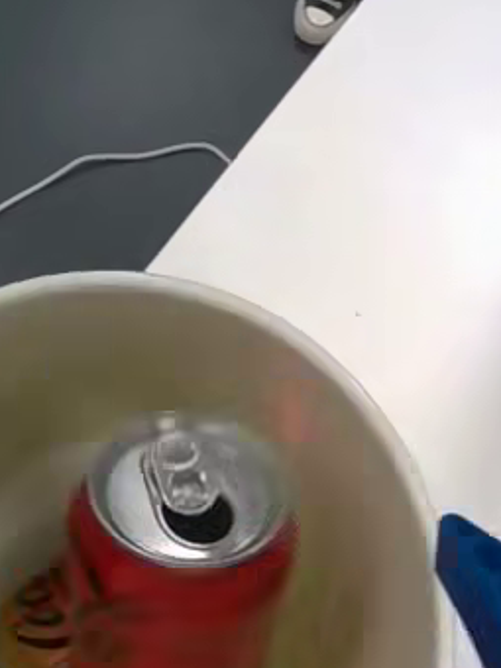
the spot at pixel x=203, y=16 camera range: 1503 millimeters.
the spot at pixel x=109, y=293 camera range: 252 millimeters.
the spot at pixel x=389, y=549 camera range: 269 millimeters.
